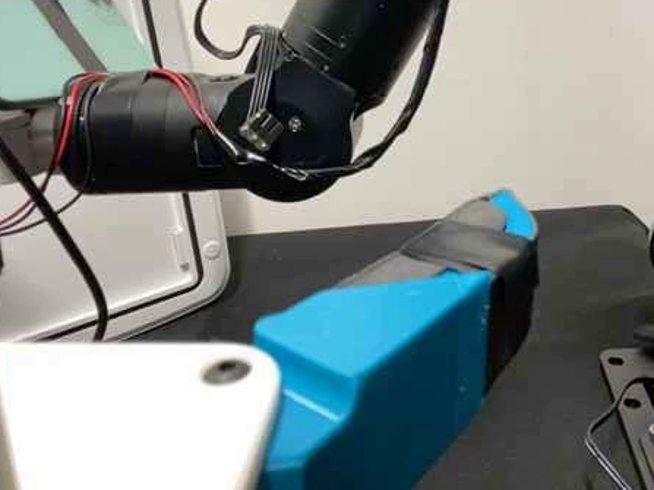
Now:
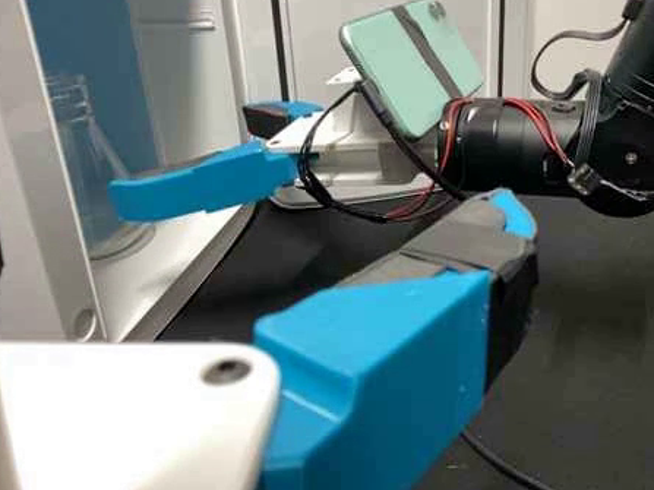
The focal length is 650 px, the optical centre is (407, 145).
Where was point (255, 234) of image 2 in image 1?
out of view
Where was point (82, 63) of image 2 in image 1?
out of view
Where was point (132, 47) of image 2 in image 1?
out of view
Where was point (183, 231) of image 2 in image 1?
out of view
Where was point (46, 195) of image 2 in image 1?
out of view
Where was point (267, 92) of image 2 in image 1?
out of view
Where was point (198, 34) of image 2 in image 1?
out of view
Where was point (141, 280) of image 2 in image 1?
out of view
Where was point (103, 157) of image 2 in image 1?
out of view
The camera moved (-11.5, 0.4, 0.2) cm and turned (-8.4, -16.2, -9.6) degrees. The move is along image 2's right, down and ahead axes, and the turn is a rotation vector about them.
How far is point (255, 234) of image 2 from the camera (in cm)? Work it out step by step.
Match in image 1: out of view, so can't triangulate
Estimated depth ≈ 58.5 cm
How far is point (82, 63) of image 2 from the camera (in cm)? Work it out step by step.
Match in image 1: out of view, so can't triangulate
Estimated depth ≈ 51.0 cm
